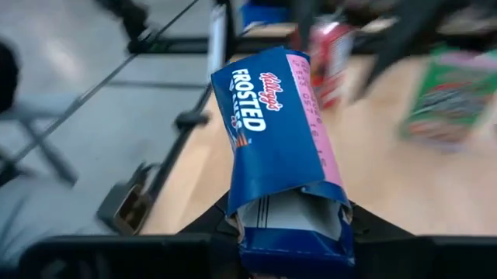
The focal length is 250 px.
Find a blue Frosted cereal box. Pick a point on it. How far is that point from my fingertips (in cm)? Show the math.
Where the fingertips would meet: pixel (274, 184), depth ≈ 10.9 cm
Blue Frosted cereal box: pixel (289, 212), depth ≈ 7.0 cm
Ahead = object depth - fingertip depth = 7.0 - 10.9 = -3.9 cm
Right of the fingertips ≈ 0.0 cm
Down from the fingertips ≈ 0.1 cm
Distance = √(ahead² + right² + down²) = √((-3.9)² + 0.0² + 0.1²) = 3.9 cm
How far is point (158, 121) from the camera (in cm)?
176.7
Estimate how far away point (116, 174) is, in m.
1.446
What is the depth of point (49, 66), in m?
2.563
